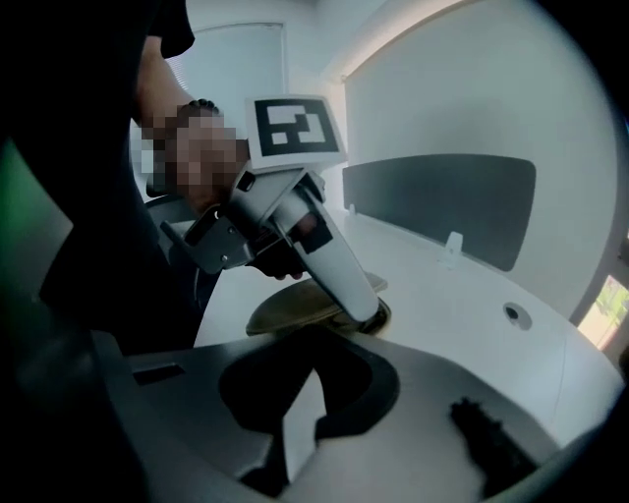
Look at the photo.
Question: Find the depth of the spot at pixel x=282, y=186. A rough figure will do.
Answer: It's roughly 0.10 m from the lens.

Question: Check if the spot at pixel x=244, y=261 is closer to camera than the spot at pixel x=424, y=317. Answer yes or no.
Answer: yes

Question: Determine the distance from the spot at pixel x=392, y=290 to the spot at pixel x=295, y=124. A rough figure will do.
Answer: It's about 0.27 m.

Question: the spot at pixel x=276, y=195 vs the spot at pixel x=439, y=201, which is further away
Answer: The spot at pixel x=439, y=201, it's more distant.

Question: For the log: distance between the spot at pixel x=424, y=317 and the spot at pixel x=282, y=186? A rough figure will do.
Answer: roughly 0.24 m

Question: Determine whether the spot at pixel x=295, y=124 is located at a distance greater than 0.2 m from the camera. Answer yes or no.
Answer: no

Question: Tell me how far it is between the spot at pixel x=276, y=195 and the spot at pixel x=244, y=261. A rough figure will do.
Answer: My estimate is 0.07 m.

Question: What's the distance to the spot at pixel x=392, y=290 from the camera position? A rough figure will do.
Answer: Around 0.24 m.

